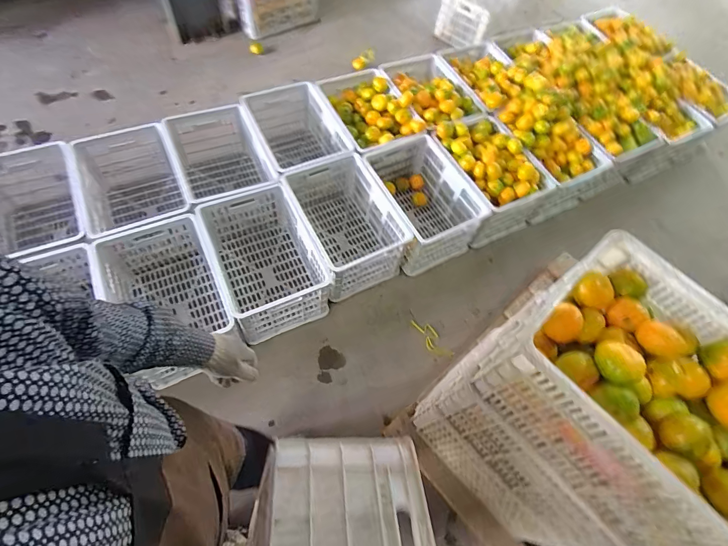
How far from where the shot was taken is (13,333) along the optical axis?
210 mm

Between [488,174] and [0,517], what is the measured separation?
66.54 inches

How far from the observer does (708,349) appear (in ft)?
2.214

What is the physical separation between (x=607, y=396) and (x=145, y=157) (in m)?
1.946

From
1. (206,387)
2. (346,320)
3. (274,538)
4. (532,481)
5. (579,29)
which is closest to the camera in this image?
(274,538)

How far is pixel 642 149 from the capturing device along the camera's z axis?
1853 mm

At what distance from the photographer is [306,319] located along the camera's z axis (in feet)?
4.971

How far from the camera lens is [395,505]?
0.649 meters

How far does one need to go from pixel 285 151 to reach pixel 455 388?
1.518 metres

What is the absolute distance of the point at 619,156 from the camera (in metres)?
1.811

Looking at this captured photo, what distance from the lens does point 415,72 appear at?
2.007 meters

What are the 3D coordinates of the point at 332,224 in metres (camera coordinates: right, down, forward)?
(-0.146, -0.224, 1.752)

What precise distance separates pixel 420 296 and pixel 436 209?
1.366 ft

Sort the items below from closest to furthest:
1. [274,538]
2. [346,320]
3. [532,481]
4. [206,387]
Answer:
[274,538]
[532,481]
[206,387]
[346,320]

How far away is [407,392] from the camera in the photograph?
141.7cm

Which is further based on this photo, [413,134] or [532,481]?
[413,134]

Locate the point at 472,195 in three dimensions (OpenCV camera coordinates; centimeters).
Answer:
(46.7, -33.3, 164.7)

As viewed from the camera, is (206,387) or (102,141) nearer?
(206,387)

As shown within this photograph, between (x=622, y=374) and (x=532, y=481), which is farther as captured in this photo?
(x=532, y=481)

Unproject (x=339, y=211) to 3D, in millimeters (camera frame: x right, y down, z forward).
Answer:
(-116, -292, 1821)

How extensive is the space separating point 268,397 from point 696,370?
120.6cm

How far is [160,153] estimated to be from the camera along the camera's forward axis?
175.9 cm

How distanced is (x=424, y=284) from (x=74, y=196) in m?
1.635
